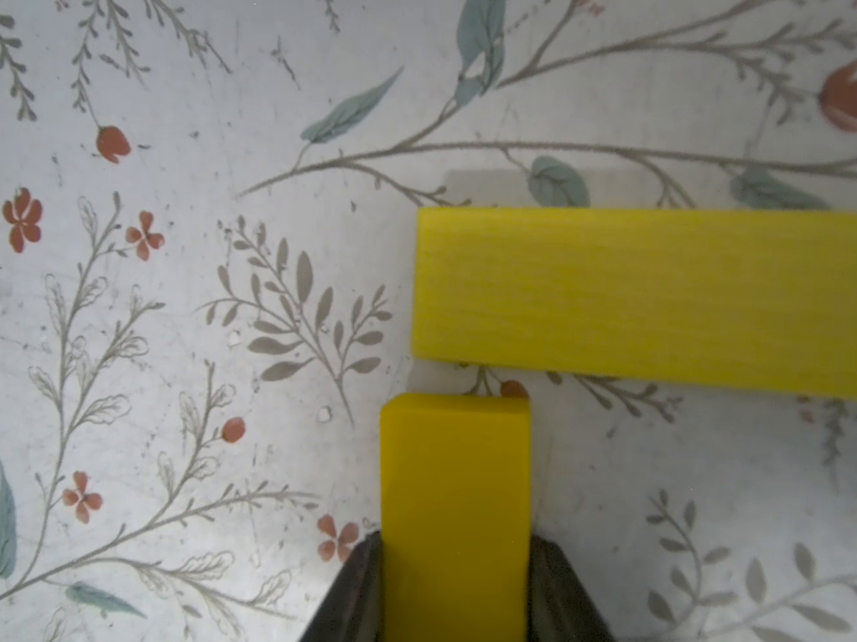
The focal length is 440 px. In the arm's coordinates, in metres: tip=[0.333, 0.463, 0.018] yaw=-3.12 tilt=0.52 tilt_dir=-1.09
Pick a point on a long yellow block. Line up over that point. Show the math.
Long yellow block: at (786, 301)
Going straight down, the gripper lands at: (465, 565)
Offset right in the image ~ 0.056 m
Offset up in the image ~ 0.054 m
Image right, in the arm's axes = (cos(yaw), sin(yaw)) = (cos(-3.12), sin(-3.12)) = (-1.000, -0.022)
Image up, in the arm's axes = (-sin(yaw), cos(yaw)) = (0.022, -1.000)
Move = offset right * image right + offset up * image up = 0.056 * (-1.000, -0.022) + 0.054 * (0.022, -1.000) = (-0.055, -0.055) m
Target = tip + move = (0.333, 0.463) + (-0.055, -0.055) = (0.278, 0.408) m
Length of the move = sqrt((-0.055)**2 + (-0.055)**2) = 0.078 m
Lined up to begin with (within 0.02 m)? 0.078 >= 0.02, so no
